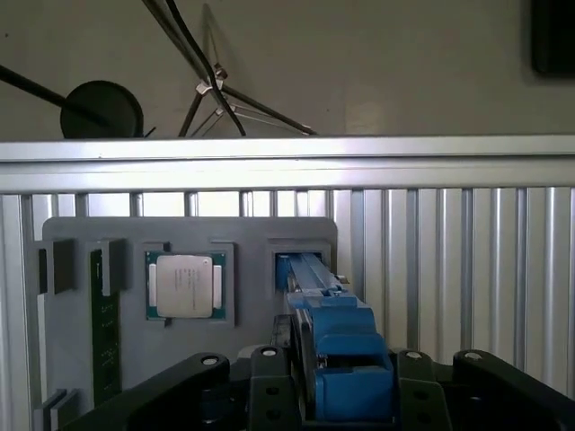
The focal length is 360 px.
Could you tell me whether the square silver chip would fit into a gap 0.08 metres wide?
yes
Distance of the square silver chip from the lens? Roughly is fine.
approximately 0.23 metres
